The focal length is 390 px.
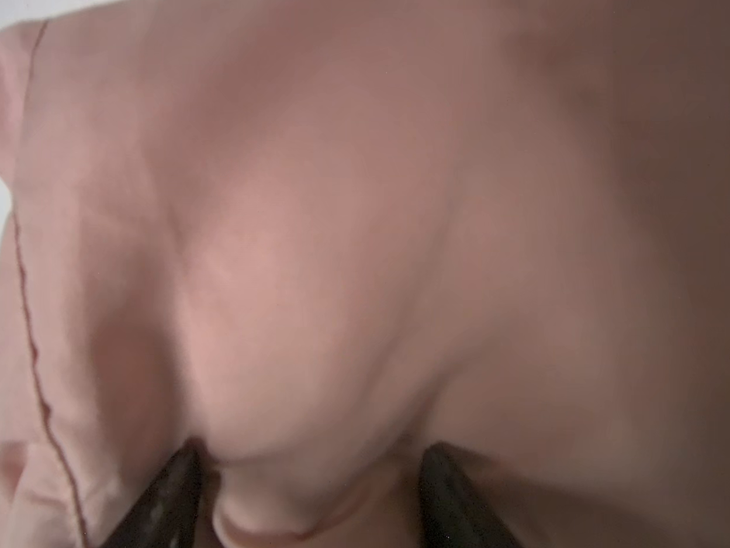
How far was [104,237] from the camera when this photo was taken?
2.99 inches

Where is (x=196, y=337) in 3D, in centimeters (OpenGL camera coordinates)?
(-3.8, -1.3, -8.4)

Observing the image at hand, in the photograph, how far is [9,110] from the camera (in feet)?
0.28

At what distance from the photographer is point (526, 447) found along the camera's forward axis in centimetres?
9.5

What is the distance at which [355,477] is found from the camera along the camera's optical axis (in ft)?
0.30

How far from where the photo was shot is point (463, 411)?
9.4 centimetres

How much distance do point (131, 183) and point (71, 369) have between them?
3.8 cm

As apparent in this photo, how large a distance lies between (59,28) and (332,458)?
0.12 metres

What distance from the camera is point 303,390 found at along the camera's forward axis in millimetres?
85

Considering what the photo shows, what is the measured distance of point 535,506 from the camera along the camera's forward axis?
0.10 m

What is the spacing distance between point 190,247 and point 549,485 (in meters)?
0.09

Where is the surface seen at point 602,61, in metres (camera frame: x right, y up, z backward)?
(0.051, 0.044, -0.091)

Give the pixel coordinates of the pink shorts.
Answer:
(359,201)

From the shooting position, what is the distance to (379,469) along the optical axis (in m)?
0.10

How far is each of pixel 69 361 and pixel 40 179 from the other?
3.7cm
